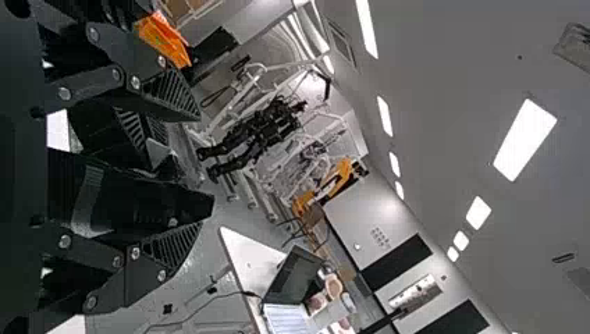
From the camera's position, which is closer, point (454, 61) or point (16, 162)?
point (16, 162)

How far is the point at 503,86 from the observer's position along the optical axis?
2656 mm

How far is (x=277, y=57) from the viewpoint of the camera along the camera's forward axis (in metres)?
5.219

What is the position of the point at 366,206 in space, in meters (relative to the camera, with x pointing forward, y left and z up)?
(8.092, -1.790, -1.100)

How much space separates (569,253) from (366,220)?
4.990 m

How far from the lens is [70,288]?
0.105m

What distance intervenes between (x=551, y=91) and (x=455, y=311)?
7.222 m

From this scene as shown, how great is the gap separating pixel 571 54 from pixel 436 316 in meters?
7.622

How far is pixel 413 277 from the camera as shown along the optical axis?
790.6cm

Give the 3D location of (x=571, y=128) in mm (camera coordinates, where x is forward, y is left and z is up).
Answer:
(2280, -2065, 281)

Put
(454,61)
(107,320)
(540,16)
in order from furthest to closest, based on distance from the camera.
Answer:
1. (454,61)
2. (540,16)
3. (107,320)

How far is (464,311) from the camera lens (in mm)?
7598

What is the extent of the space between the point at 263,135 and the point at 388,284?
641.1 centimetres

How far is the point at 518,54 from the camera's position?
2301 mm

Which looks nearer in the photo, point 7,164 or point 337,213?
point 7,164

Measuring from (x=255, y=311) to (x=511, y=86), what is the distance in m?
2.754

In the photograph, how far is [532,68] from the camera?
89.16 inches

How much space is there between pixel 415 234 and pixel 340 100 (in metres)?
4.061

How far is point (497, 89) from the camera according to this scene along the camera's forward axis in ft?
8.960

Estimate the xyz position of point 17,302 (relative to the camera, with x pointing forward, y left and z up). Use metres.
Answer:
(0.082, 0.077, -0.037)

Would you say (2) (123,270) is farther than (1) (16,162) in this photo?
Yes

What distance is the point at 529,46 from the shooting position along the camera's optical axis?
7.140 ft

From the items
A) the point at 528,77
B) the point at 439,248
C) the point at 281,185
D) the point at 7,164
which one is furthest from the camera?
the point at 439,248
